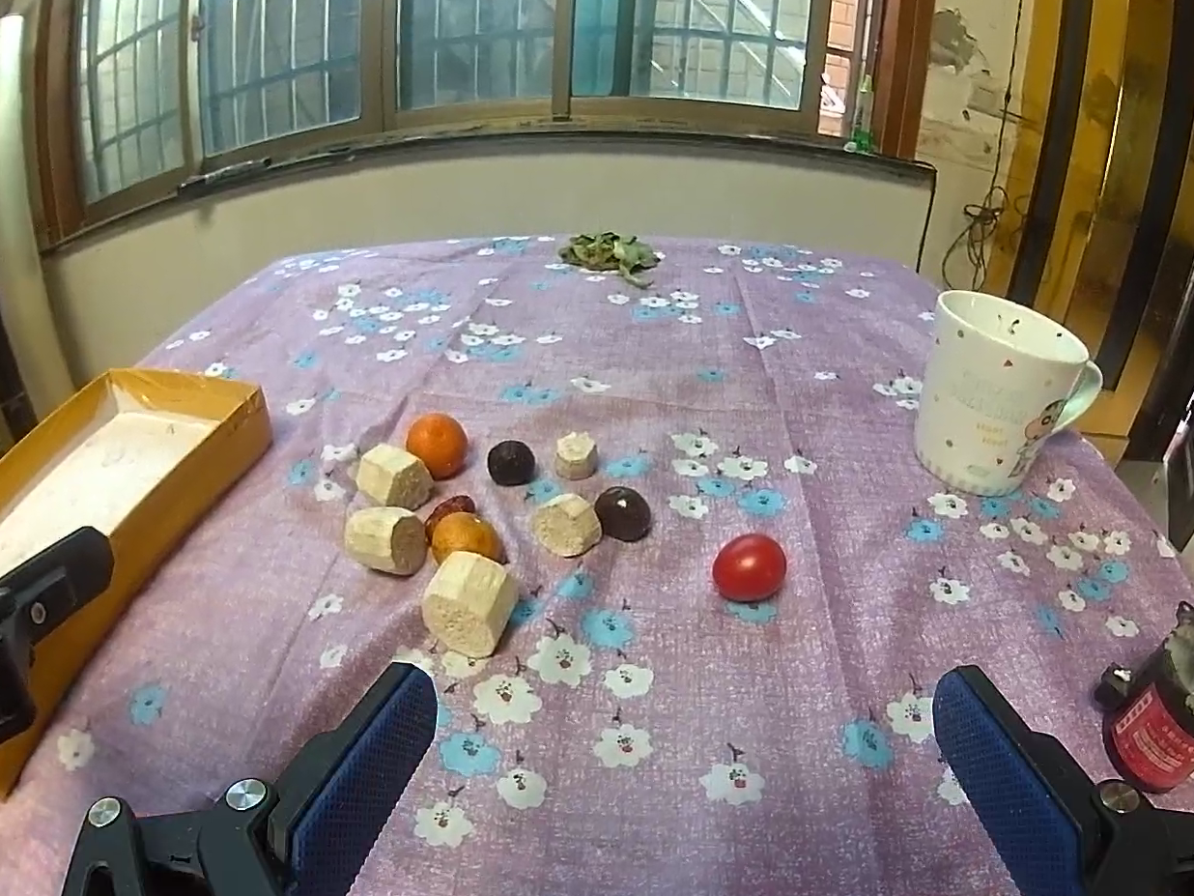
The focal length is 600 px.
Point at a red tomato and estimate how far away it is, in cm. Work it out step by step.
Pixel: (747, 567)
Opposite edges: (713, 568), (786, 568)
Apparent span = 786 − 713 = 73 px
Actual span ≈ 3.2 cm
Distance from the camera = focal length × actual span / apparent span = 600 × 3.2 / 73 = 26.3 cm
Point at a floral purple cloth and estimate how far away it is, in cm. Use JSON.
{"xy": [683, 855], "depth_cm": 16.7}
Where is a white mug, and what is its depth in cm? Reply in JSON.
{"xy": [1010, 375], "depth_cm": 27.9}
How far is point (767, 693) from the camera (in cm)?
22.2
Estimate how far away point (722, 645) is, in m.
0.241
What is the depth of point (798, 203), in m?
1.264
